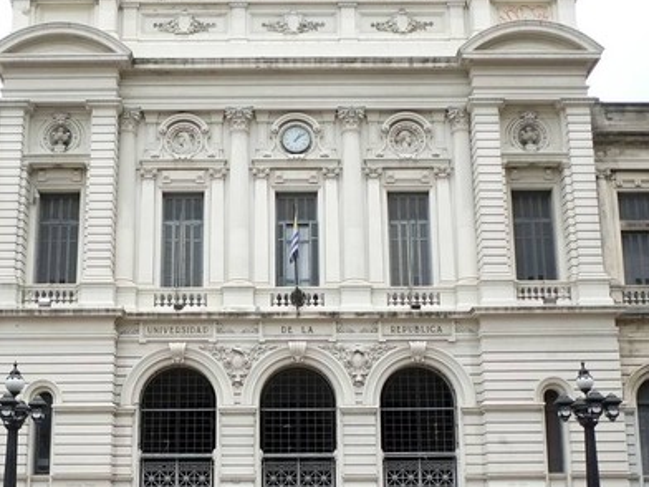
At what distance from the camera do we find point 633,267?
34.2 m

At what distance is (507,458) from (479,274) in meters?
5.32

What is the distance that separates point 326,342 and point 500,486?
6.24 metres

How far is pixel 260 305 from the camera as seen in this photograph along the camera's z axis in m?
31.5

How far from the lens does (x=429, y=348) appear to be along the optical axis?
31.2 meters

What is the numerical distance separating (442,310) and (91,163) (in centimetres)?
1123

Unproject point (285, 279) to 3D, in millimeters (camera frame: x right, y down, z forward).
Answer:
(-1162, 1061, 32125)

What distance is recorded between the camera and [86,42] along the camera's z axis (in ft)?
106

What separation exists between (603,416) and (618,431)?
1.86 feet

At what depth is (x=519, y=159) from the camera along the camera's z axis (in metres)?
32.9

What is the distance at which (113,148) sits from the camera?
32.1m

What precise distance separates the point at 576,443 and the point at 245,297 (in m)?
10.2

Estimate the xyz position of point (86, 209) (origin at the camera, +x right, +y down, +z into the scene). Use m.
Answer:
(-7.06, -1.01, 31.79)

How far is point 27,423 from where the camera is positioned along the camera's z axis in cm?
3014

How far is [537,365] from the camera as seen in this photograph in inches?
1211

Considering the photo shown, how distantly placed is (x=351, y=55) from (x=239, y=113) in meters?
3.94

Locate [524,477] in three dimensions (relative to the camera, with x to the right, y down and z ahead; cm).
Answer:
(549, 646, 2996)

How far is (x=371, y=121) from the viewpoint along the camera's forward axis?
3335 cm
